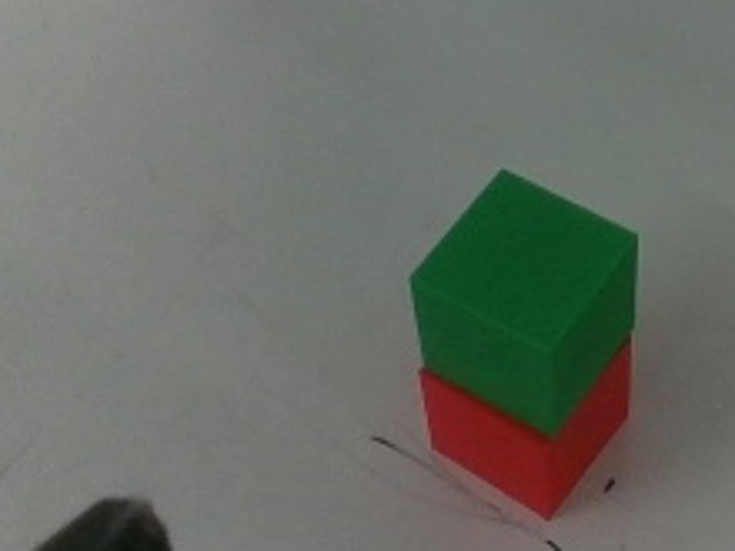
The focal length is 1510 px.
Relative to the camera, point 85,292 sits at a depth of 59cm.
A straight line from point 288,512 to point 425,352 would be 9cm long.
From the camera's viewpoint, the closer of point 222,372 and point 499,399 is point 499,399.
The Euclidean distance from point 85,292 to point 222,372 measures 7cm.
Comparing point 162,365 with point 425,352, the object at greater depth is point 162,365.
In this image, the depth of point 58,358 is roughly 57cm.
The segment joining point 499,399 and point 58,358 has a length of 18cm.
